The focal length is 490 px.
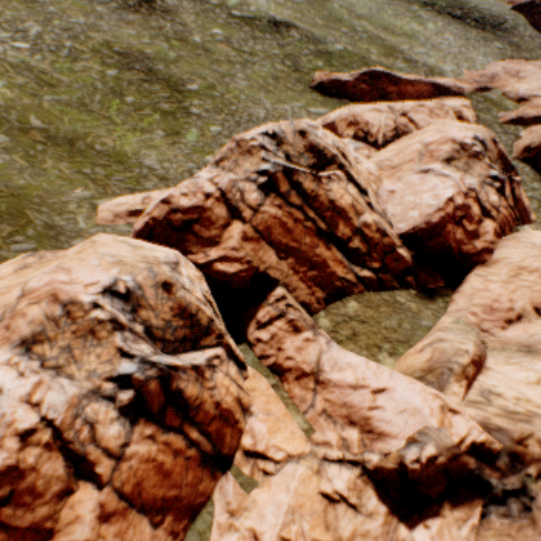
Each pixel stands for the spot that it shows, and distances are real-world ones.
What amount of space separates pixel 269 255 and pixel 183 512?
1424cm

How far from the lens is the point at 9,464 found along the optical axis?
48.3ft

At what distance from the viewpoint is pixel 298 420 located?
23063 mm

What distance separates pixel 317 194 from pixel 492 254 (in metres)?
13.5

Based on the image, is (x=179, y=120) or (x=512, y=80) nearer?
(x=179, y=120)

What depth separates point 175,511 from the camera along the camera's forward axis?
710 inches

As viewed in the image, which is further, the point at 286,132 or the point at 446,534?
the point at 286,132

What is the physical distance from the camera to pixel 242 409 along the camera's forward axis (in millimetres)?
21965

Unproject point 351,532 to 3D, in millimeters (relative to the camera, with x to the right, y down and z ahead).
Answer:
(3303, 10686, 18889)

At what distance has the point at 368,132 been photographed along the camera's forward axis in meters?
43.5

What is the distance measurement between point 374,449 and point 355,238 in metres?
13.8

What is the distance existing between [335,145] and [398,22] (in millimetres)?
49597

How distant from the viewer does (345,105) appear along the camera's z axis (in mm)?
52468

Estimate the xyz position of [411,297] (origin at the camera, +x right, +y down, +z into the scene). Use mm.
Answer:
(9046, 1802, 30881)

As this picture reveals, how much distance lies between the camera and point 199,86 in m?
47.6

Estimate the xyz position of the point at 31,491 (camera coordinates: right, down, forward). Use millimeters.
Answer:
(-7254, 6773, 14873)

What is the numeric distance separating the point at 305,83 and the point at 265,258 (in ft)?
108

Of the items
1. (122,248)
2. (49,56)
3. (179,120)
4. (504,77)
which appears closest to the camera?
(122,248)

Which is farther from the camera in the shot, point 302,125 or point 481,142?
point 481,142

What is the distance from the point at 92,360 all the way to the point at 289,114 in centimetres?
3540

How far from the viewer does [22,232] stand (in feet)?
96.1

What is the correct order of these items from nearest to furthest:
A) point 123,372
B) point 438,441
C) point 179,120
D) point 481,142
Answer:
point 123,372 → point 438,441 → point 481,142 → point 179,120

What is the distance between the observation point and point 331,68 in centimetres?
5781
